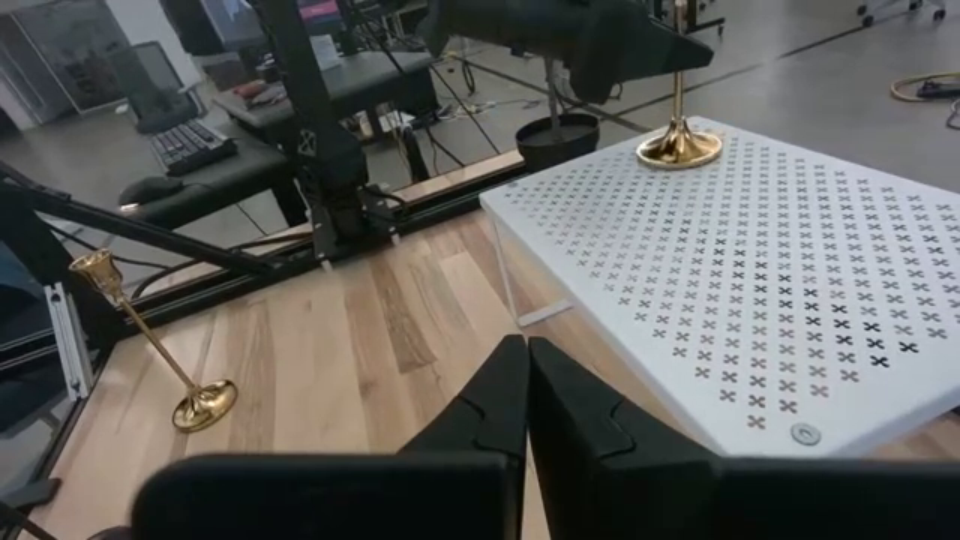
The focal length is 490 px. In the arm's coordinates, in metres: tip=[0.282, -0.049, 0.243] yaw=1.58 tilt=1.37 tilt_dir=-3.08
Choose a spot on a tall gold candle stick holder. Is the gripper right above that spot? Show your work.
Tall gold candle stick holder: at (678, 104)
Where the gripper would land: below the picture
Error right in the picture ≈ 0.141 m
Error up in the picture ≈ 0.331 m
Picture right, in the arm's axes = (cos(yaw), sin(yaw)) = (cos(1.58), sin(1.58)) = (-0.009, 1.000)
Picture up, in the arm's axes = (-sin(yaw), cos(yaw)) = (-1.000, -0.009)
Move = error right × picture right + error up × picture up = 0.141 × (-0.009, 1.000) + 0.331 × (-1.000, -0.009) = (-0.332, 0.138) m
Goal = tip + move = (0.282, -0.049) + (-0.332, 0.138) = (-0.050, 0.089) m
Distance to move = √((-0.332)² + 0.138²) = 0.360 m
Lined up (within 0.02 m)? 0.360 ≥ 0.02, so no
